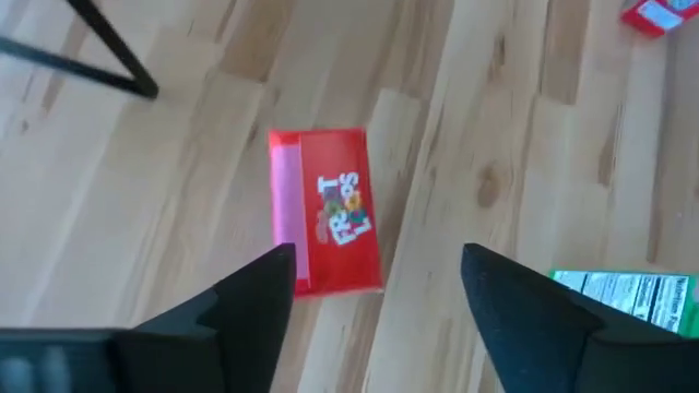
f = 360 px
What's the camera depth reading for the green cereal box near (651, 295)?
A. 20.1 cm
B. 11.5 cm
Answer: A.
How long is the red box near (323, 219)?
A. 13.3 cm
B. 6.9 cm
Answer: B.
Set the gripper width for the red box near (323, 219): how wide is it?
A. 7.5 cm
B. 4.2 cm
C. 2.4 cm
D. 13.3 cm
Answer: B.
